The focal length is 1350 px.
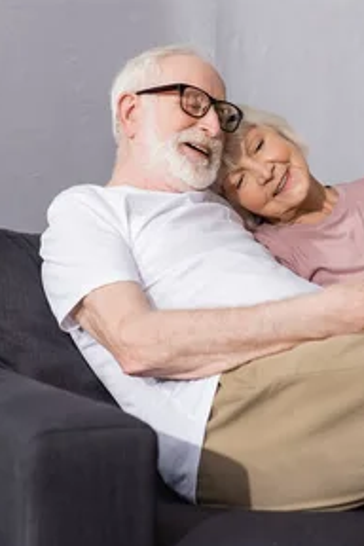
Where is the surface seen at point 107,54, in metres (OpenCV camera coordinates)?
(-0.17, -0.50, 3.04)

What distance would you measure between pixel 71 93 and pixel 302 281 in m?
1.03

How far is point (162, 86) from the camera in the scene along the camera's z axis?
2.30 m

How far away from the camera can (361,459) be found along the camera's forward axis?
1.84 meters

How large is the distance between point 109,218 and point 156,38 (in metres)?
1.07

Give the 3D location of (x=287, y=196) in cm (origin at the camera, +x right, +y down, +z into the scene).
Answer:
(19, -14, 245)

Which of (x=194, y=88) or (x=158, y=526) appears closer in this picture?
(x=158, y=526)

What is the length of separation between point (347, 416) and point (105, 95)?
138cm

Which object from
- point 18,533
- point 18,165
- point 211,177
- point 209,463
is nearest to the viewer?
point 18,533

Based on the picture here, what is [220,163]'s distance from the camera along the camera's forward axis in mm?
2395

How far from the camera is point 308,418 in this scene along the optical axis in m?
1.87

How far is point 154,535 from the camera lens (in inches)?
64.4

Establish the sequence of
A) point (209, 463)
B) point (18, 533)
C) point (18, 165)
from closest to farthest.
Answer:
point (18, 533), point (209, 463), point (18, 165)

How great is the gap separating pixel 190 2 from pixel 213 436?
1498mm

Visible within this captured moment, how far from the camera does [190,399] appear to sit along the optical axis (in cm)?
199

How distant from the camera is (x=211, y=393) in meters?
1.97

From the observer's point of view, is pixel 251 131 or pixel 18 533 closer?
pixel 18 533

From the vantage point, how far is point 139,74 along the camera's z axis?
233 cm

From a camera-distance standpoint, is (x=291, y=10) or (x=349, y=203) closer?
(x=349, y=203)

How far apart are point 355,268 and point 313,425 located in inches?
23.8

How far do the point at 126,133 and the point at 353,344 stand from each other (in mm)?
651

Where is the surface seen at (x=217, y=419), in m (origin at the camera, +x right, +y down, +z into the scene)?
(0.05, 0.21, 1.94)

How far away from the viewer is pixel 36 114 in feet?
9.63
